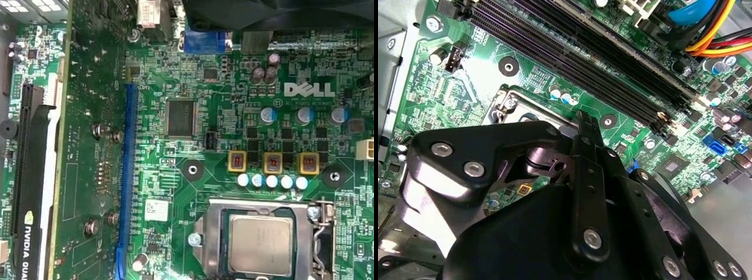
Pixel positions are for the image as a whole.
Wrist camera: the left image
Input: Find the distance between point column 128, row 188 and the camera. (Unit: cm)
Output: 16.1 cm
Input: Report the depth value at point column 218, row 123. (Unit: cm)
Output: 16.8 cm
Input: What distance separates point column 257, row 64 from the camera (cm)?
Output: 16.8 cm
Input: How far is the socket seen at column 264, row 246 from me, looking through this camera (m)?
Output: 0.155 m
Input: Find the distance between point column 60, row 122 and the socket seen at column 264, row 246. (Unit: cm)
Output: 11.7 cm
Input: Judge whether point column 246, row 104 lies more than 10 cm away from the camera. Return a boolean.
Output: True
